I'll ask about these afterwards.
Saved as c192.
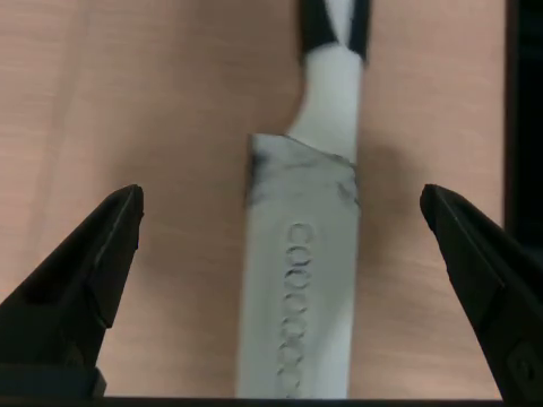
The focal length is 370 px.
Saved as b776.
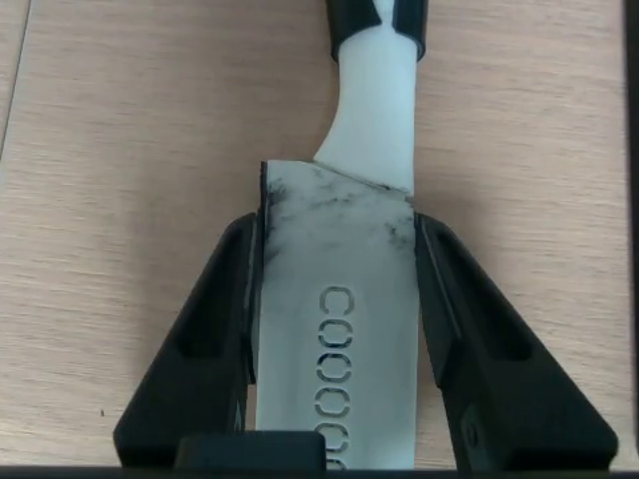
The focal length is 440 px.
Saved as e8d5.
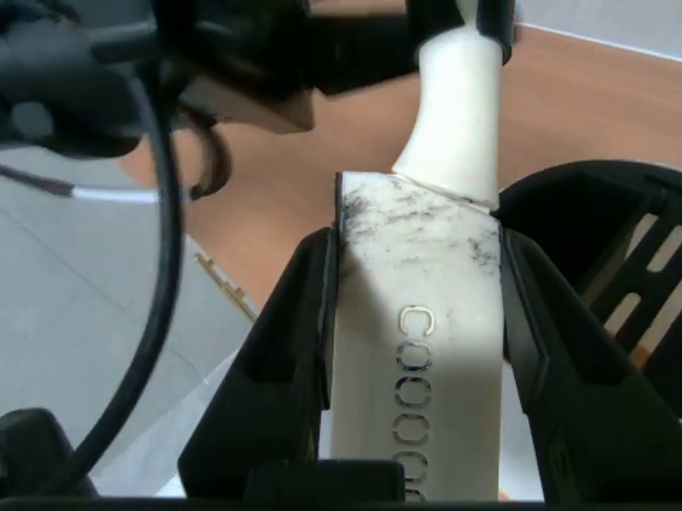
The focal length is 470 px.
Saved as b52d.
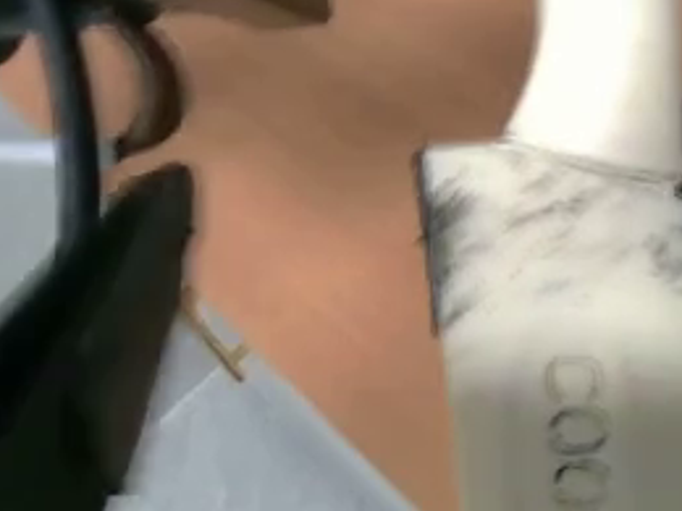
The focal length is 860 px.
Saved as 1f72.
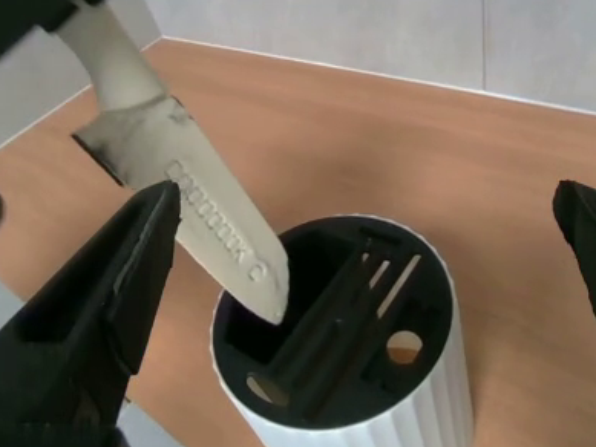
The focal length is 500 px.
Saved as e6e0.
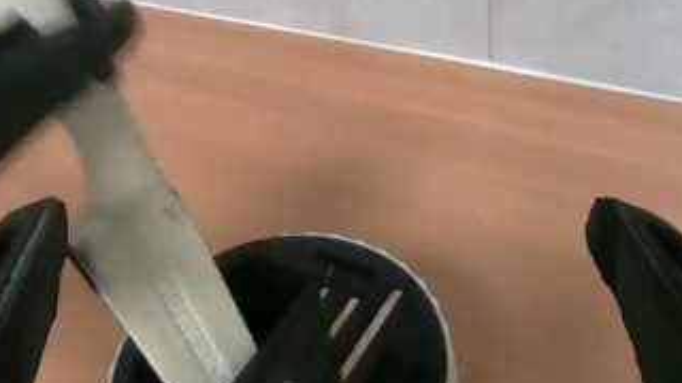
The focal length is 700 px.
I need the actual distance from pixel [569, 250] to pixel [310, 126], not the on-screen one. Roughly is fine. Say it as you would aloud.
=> thirty-one centimetres
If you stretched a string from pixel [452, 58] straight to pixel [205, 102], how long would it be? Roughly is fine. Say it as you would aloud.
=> twenty-nine centimetres
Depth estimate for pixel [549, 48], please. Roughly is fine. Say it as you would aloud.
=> seventy centimetres
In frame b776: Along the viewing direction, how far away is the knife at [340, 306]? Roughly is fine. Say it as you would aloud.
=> twelve centimetres
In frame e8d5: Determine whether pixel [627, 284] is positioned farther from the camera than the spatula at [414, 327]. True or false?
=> true
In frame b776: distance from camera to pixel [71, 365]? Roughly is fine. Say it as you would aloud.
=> fourteen centimetres
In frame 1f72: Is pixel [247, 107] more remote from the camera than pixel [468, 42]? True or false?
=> true
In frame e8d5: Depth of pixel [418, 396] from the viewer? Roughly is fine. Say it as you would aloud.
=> eleven centimetres
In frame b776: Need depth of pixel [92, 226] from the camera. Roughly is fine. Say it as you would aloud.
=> fifteen centimetres
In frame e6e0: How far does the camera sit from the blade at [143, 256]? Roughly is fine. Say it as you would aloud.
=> twenty-five centimetres
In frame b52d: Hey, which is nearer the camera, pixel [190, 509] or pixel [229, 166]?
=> pixel [229, 166]
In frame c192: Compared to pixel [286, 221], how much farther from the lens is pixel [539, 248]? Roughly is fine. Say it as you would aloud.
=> three centimetres
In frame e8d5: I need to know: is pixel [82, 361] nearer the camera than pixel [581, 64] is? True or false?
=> false
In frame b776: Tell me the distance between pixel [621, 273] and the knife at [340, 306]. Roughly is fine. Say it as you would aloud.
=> eleven centimetres
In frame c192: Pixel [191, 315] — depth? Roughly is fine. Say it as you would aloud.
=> sixteen centimetres
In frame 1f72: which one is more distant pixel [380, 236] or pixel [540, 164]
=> pixel [540, 164]
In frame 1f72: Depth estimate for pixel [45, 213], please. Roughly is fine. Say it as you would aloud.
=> eighty-four centimetres
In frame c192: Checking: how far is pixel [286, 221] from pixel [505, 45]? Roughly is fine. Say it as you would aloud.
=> fifteen centimetres
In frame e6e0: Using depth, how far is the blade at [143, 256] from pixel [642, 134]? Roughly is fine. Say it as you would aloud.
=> fifty-two centimetres
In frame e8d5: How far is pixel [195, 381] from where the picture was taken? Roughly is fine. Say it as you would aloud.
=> one hundred thirty-four centimetres
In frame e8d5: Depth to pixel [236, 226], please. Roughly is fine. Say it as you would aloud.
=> sixty-three centimetres
